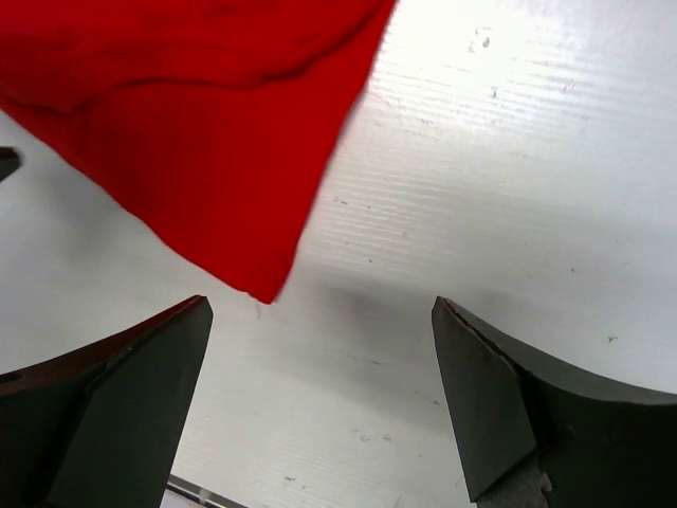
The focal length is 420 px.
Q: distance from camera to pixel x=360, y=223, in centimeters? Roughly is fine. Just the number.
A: 23
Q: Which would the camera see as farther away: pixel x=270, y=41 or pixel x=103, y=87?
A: pixel x=103, y=87
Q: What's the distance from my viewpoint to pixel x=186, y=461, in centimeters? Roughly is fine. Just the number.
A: 32
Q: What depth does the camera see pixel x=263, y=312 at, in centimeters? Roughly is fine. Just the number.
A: 26
